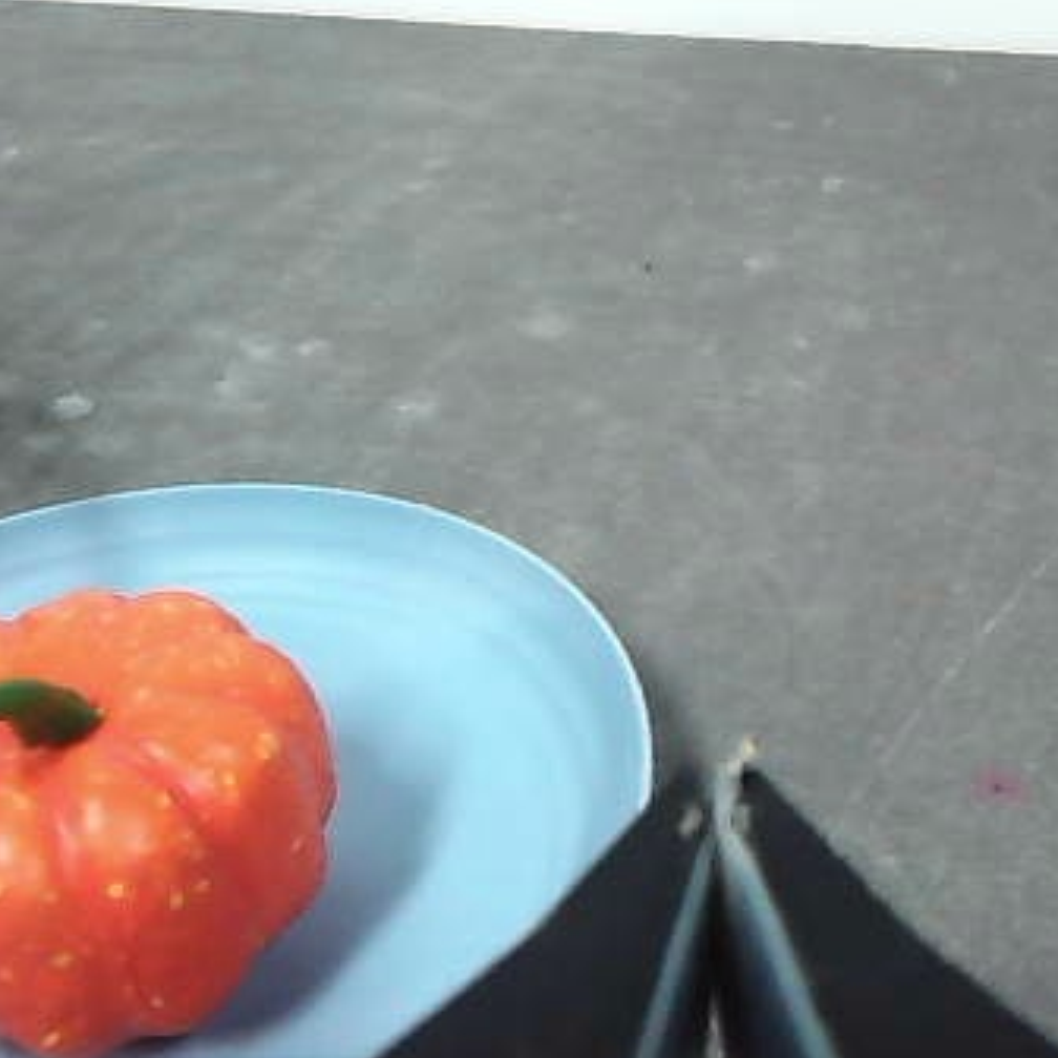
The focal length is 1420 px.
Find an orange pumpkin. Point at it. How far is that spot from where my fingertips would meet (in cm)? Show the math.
Where the fingertips would meet: at (716, 802), depth ≈ 13.4 cm
Orange pumpkin: at (67, 813), depth ≈ 21.7 cm
Ahead = object depth - fingertip depth = 21.7 - 13.4 = 8.3 cm
Right of the fingertips ≈ -9.9 cm
Down from the fingertips ≈ 1.8 cm
Straight-line distance = √(ahead² + right² + down²) = √(8.3² + (-9.9)² + 1.8²) = 13.0 cm
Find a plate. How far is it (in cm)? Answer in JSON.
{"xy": [480, 691], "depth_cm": 31.3}
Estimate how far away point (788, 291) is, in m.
0.490
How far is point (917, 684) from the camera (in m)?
0.322
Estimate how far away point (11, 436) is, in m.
0.410
